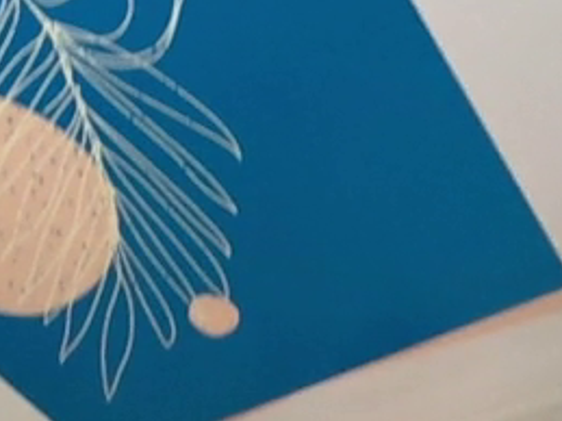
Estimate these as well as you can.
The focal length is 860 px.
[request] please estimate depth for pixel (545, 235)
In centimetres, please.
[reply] 50.6 centimetres
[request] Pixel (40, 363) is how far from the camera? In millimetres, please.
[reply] 647 millimetres
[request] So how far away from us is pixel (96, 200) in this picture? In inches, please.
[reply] 21.8 inches
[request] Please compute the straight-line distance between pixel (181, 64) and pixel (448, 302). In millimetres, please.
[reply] 220 millimetres
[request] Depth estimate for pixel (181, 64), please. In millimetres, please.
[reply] 491 millimetres
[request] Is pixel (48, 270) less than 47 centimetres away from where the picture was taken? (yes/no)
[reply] no
